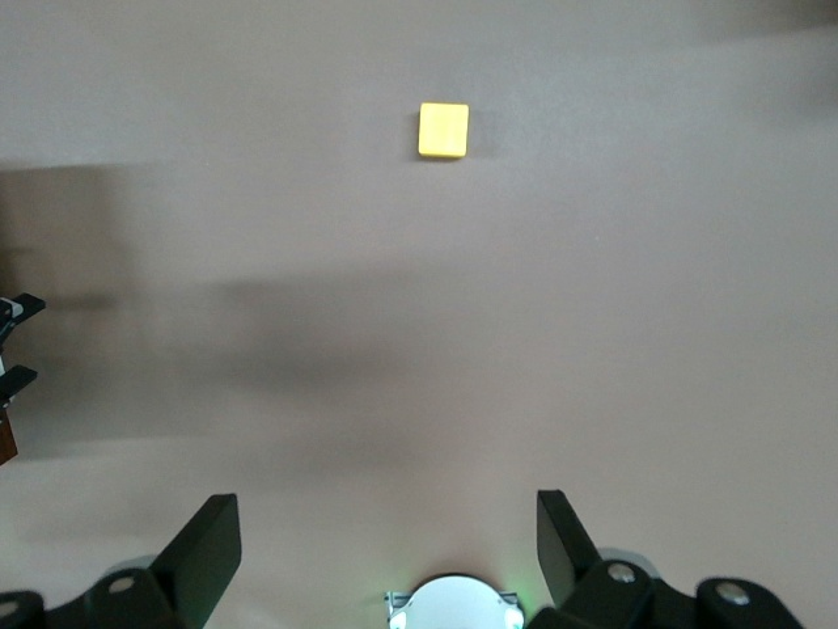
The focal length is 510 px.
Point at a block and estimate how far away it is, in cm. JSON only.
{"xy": [443, 130], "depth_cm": 53.5}
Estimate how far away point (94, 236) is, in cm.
61.0
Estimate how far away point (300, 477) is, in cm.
68.2
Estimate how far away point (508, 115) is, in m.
0.56
